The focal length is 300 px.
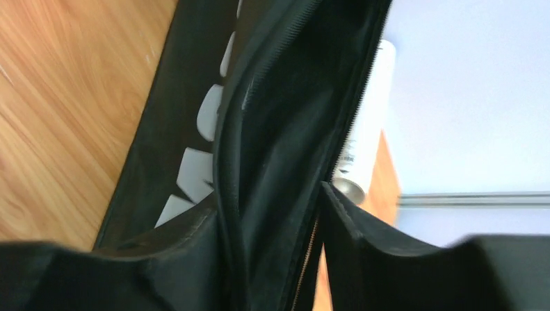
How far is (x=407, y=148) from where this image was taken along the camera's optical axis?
78.4 centimetres

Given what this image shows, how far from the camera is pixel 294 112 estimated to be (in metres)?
0.151

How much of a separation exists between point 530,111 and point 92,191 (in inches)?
30.90

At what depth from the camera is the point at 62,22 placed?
0.591ft

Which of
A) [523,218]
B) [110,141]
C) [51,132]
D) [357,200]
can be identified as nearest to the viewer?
[51,132]

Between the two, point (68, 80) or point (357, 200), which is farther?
point (357, 200)

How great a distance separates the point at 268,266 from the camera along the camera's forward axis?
133mm

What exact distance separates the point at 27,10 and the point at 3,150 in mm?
80

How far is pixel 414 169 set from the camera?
0.813 metres

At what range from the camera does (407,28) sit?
61.3cm

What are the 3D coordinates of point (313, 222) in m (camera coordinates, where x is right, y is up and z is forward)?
(0.018, -0.030, 0.135)

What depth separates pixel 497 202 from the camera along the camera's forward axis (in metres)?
0.742

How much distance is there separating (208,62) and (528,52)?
0.630m

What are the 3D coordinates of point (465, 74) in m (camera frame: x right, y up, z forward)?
(0.404, 0.172, 0.620)

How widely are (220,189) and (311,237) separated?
48mm

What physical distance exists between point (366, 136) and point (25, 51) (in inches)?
15.95

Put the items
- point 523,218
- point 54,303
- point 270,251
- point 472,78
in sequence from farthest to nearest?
1. point 523,218
2. point 472,78
3. point 270,251
4. point 54,303

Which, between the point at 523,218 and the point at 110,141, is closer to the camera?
the point at 110,141

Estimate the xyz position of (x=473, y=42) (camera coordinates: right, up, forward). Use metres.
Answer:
(0.395, 0.225, 0.579)

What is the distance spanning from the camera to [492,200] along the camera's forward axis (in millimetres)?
750

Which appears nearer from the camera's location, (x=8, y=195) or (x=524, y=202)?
(x=8, y=195)

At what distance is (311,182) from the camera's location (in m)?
0.141

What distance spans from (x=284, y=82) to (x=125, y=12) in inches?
5.69
